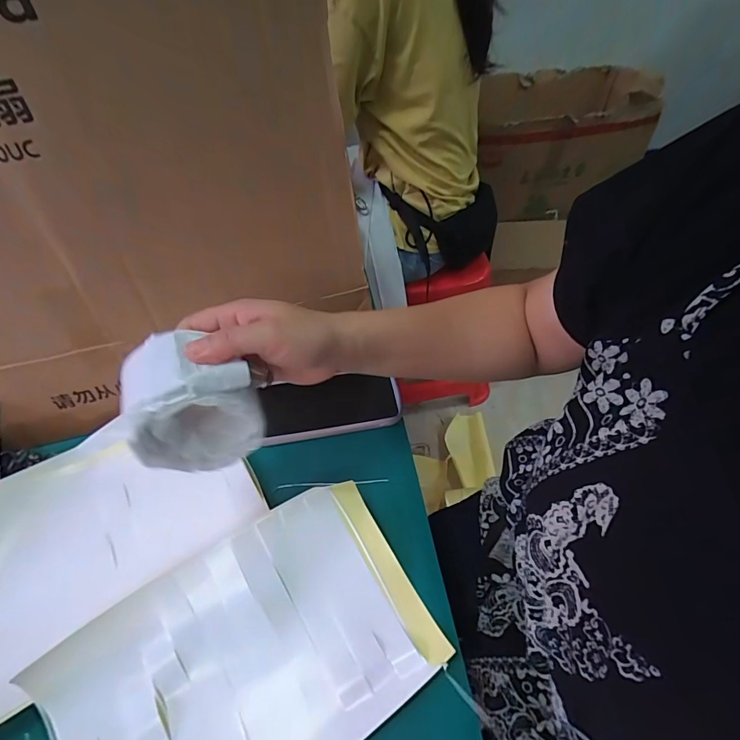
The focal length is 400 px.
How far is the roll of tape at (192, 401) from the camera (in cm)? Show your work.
Edge pixels: (120, 406), (261, 407)
True size ≈ 9.9 cm
Size in the image = √((261 - 120)² + (407 - 406)²) = 141 px
Depth = focal length × true size / size in the image = 400 × 9.9 / 141 = 28.1 cm
